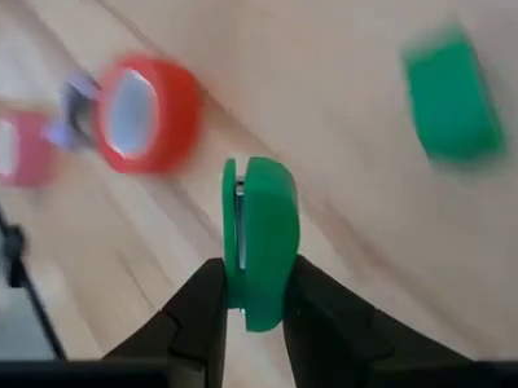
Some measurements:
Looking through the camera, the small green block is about 11.3 cm away.
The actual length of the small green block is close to 3.8 cm.
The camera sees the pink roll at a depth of 31.9 cm.
